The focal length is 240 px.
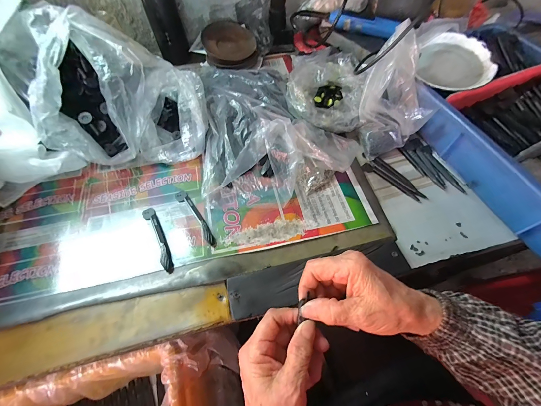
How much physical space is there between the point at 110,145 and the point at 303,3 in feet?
1.84

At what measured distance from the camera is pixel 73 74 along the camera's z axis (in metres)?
0.39

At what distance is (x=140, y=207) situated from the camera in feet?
1.19

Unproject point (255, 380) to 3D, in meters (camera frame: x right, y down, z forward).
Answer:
(-0.013, 0.153, 0.209)

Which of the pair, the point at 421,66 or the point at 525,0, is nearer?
the point at 421,66

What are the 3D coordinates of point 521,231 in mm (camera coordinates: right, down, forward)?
(332, 38, 321)

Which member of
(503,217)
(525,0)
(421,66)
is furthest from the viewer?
(525,0)

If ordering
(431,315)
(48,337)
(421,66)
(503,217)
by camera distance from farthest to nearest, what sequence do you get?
1. (421,66)
2. (503,217)
3. (48,337)
4. (431,315)

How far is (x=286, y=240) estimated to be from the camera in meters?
0.33

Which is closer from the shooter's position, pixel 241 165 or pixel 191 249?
pixel 191 249

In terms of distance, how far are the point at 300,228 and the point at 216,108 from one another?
0.25 meters

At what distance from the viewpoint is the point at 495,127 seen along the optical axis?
410 millimetres

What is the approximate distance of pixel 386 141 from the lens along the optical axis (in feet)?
1.30

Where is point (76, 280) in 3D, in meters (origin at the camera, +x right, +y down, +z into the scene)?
(-0.245, 0.097, 0.305)

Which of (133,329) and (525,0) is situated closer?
(133,329)

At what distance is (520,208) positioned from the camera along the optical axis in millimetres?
315

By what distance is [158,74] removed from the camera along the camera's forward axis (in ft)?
1.16

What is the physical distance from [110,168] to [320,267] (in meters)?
0.38

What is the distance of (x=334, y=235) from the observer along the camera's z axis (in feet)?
1.11

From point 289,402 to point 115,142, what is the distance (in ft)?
1.47

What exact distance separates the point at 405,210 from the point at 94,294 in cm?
43.1

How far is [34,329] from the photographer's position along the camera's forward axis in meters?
0.28

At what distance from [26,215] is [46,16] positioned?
278 mm
